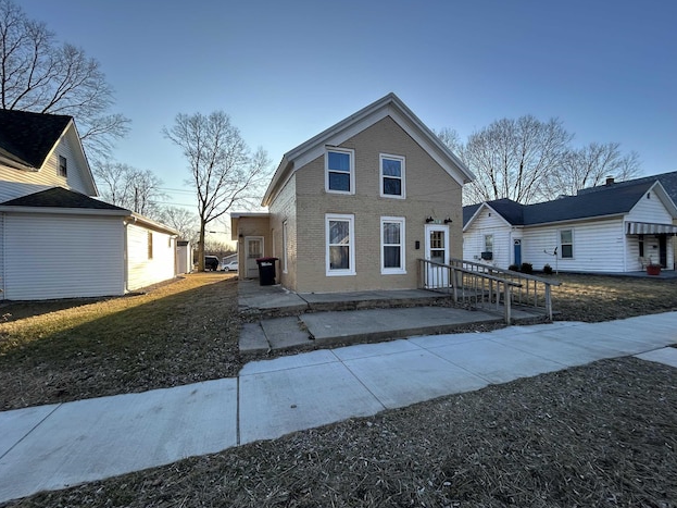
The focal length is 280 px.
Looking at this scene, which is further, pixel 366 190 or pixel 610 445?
pixel 366 190

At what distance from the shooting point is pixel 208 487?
203 cm

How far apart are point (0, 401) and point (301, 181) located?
7.35m

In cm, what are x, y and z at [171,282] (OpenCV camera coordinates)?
(-1019, 169, 1704)

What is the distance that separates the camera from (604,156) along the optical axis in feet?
107

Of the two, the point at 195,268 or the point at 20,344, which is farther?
the point at 195,268

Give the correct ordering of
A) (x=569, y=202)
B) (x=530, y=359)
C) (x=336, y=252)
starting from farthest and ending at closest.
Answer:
(x=569, y=202), (x=336, y=252), (x=530, y=359)

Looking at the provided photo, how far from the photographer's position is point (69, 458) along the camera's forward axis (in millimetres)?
2421

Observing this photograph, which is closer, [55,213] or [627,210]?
[55,213]

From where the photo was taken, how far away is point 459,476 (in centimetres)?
210

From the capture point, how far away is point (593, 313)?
7.53 m

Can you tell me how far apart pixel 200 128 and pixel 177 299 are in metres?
25.2

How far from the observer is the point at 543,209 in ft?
67.1

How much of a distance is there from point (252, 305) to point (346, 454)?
5506 mm

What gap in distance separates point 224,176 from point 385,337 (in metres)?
29.9

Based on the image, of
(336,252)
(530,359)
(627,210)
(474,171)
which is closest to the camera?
(530,359)

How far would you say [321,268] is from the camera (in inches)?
353

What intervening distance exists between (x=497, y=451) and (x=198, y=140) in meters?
33.7

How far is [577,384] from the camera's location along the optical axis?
364 centimetres

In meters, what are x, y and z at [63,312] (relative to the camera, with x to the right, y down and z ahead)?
(-7.75, 1.64, 7.93)

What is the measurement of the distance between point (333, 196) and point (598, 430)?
7.89 m

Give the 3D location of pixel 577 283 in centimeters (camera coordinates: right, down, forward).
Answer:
(1129, 137, 1312)

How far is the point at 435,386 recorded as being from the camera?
3622 mm
